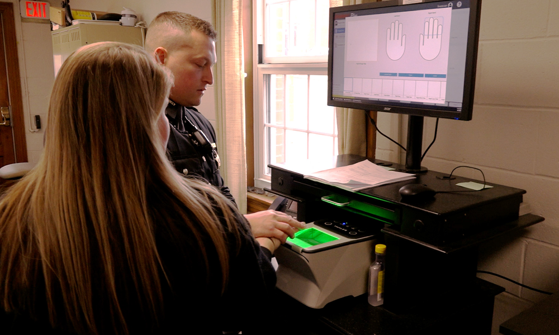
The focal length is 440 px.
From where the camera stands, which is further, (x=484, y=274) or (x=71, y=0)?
(x=71, y=0)

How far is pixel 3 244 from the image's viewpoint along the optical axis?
72cm

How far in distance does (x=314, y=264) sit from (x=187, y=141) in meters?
0.74

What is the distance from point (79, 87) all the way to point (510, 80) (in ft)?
4.06

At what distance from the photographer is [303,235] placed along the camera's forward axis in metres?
1.26

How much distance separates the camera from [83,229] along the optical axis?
0.70 m

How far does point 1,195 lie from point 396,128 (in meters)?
1.29

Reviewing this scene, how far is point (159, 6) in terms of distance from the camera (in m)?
3.16

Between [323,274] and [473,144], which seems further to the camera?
[473,144]

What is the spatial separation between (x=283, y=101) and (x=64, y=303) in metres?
1.98

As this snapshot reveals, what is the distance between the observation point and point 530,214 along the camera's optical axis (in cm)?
133

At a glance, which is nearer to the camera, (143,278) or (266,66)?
(143,278)

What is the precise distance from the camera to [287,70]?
7.94ft

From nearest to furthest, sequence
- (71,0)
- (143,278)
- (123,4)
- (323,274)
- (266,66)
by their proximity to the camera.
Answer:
(143,278), (323,274), (266,66), (123,4), (71,0)

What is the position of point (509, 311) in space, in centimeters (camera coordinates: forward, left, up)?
(147, -77, -48)

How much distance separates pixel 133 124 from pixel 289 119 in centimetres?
182

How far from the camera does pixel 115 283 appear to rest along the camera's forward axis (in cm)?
71

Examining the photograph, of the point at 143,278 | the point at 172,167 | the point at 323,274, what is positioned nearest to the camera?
the point at 143,278

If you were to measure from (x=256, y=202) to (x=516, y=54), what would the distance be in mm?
1631

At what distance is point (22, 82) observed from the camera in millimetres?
4266

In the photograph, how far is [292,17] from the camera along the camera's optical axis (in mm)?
2371

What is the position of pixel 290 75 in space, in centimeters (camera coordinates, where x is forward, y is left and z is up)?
(246, -6, 52)

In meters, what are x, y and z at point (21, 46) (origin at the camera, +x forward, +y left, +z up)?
(4.21, 2.48, 1.16)
